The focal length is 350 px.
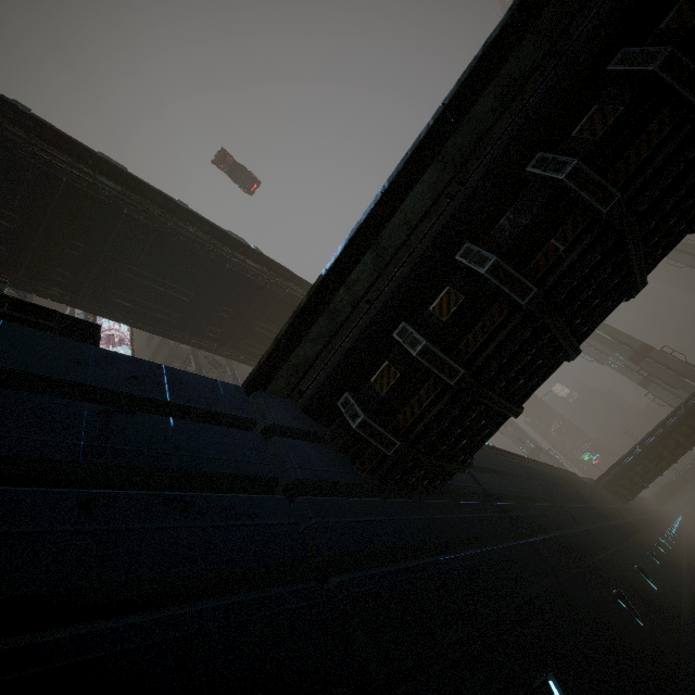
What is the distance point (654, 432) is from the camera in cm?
2589

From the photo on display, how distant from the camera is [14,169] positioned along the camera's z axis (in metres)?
10.8

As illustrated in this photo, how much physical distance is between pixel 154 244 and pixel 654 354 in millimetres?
43668

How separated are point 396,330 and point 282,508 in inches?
106

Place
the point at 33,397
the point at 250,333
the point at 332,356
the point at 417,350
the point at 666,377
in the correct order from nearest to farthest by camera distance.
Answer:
the point at 33,397 < the point at 417,350 < the point at 332,356 < the point at 250,333 < the point at 666,377

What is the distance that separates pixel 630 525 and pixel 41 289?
30245mm

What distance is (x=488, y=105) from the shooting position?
4668mm

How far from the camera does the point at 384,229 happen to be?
4.98 meters

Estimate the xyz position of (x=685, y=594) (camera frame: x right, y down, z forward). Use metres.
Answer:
(14.07, 10.28, 14.45)

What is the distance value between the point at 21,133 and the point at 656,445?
124 ft

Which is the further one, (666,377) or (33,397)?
(666,377)

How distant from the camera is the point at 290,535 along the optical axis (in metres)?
3.38

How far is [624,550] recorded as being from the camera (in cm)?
1388

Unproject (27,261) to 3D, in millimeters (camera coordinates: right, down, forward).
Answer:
(-11209, -3026, 12180)

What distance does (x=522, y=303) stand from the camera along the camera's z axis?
4.32m

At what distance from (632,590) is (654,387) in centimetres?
4297

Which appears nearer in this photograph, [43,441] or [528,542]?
[43,441]

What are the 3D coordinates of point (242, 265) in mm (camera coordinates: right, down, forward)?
(-4811, -3764, 15953)

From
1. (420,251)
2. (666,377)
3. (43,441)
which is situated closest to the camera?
(43,441)

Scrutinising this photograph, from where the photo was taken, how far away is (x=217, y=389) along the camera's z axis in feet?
15.2

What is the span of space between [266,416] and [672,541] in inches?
1568

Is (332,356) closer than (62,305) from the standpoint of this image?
Yes

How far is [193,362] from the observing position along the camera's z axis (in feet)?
76.0
